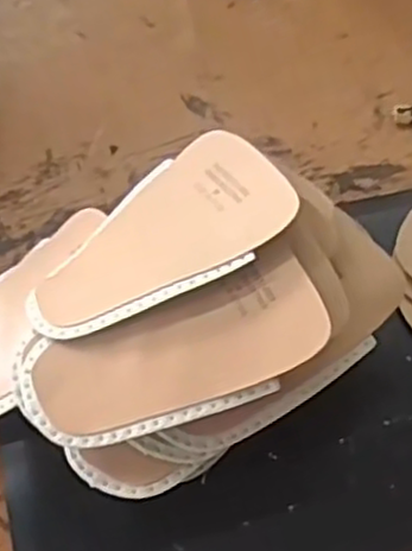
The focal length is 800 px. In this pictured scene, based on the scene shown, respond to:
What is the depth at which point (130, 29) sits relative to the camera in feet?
1.747

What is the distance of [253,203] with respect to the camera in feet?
1.200

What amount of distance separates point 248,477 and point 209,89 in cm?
25.4

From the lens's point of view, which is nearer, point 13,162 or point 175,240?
point 175,240

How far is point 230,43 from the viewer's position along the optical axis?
1.721 ft

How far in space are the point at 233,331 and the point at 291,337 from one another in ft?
0.085

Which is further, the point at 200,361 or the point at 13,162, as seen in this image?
the point at 13,162

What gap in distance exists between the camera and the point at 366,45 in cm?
52.1

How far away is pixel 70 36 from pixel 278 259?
0.260 meters

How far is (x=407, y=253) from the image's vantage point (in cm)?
40.7

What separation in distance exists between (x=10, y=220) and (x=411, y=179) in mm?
234

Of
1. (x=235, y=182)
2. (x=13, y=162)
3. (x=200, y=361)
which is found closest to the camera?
(x=200, y=361)

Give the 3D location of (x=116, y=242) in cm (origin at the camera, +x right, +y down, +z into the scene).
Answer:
(-4.2, -1.6, 38.9)

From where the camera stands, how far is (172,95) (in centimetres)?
50.5

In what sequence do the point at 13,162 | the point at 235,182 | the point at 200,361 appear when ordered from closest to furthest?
the point at 200,361 → the point at 235,182 → the point at 13,162

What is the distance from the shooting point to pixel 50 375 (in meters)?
0.354

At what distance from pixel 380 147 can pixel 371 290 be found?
147 mm

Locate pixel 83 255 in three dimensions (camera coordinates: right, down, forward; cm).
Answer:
(-5.8, -0.9, 39.2)

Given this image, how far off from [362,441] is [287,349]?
0.070 metres

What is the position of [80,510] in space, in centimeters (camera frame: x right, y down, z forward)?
(-5.6, 10.5, 36.3)

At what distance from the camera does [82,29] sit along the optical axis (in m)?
0.536

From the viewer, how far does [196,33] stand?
0.528 metres
